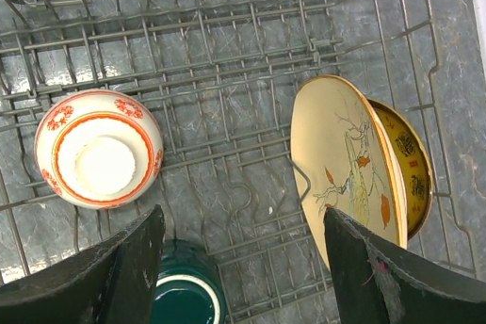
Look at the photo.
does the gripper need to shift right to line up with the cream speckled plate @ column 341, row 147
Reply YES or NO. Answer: YES.
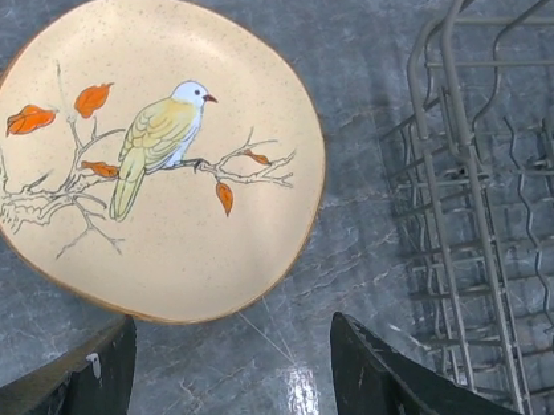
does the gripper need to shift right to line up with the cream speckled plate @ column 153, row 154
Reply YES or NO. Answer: NO.
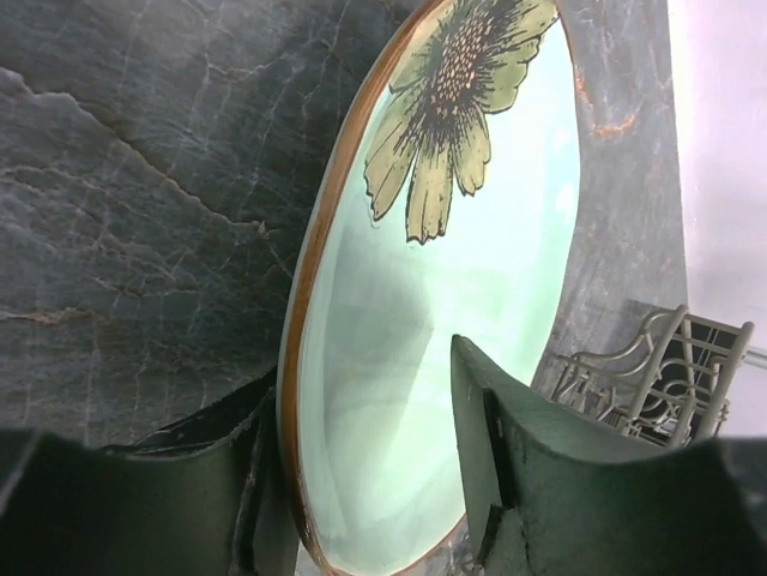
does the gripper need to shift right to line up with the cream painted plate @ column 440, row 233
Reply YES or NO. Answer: YES.
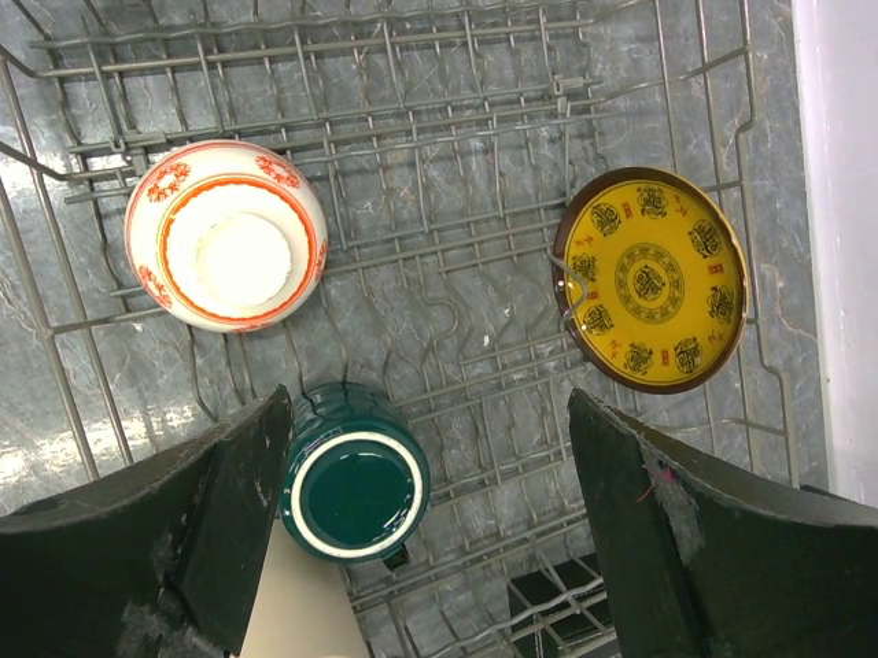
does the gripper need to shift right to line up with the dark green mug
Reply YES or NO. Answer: NO.
